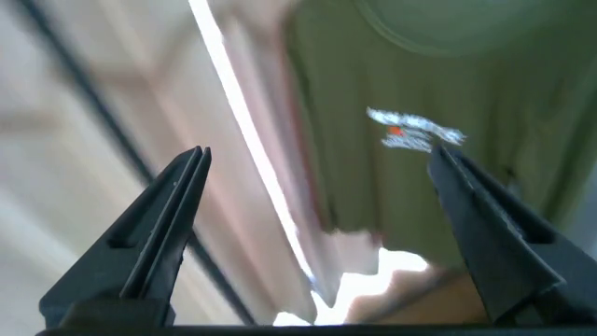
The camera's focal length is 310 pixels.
depth of pixel (586, 56)
305 mm

depth of pixel (55, 74)
392 mm

depth of pixel (571, 30)
302 mm

